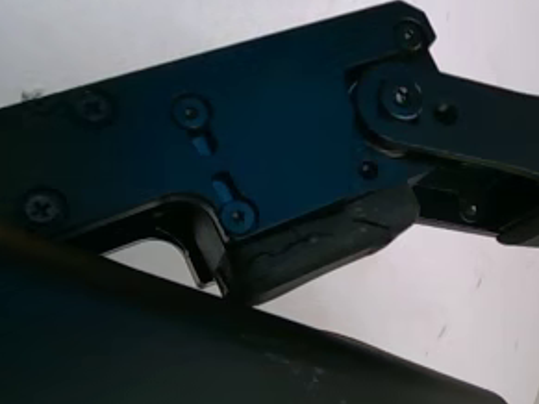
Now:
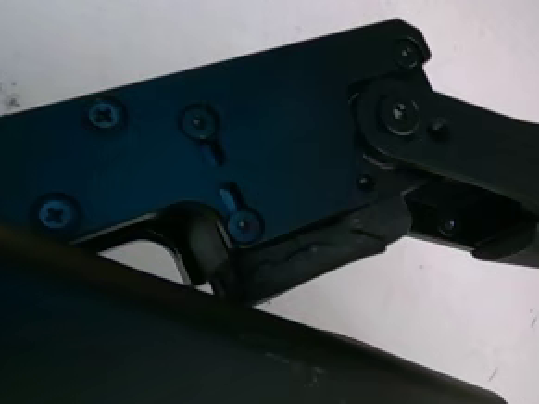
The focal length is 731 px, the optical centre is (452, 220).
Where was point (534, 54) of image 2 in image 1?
[470, 21]
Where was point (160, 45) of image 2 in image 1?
[98, 10]
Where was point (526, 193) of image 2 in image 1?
moved
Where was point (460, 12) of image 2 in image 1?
out of view
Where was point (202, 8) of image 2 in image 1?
out of view
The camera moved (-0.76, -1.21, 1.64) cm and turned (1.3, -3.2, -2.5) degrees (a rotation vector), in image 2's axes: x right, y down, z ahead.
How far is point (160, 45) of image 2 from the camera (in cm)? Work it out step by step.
In image 1: (98, 10)
Lens distortion: small
With the camera's turn undone = (98, 10) rotated by (-1.3, 3.2, 2.5) degrees = (158, 19)
Shift in y = 19 − 45 = -26 px
Pixels from centre = 19 − 220 = -201 px
Depth = (focal length × move down − pixels from centre × move ahead) / shift = (731 × (-1.21) − (-201) × 1.64) / (-26) = (-884.51 − (-329.64)) / (-26) = -554.87 / (-26) = 21.3 cm
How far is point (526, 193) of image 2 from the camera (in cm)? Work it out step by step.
In image 1: it moved, so can't triangulate
Depth ≈ 9.9 cm
